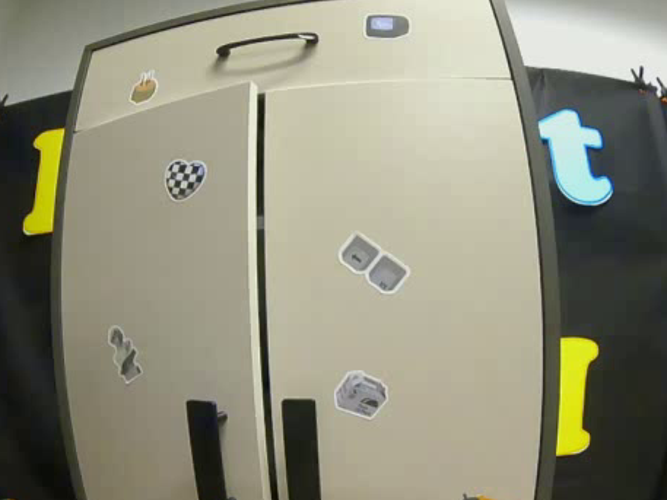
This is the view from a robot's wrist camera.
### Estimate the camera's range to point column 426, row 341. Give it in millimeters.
Roughly 384 mm from the viewpoint.

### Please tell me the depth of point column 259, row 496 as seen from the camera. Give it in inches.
I'd say 11.9 in.

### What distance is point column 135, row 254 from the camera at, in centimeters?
The depth is 38.5 cm.

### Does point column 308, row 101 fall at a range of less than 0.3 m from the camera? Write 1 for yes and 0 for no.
0

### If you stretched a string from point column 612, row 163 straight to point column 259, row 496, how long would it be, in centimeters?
About 116.1 cm, straight-line.

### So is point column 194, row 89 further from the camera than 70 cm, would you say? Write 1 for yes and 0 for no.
0

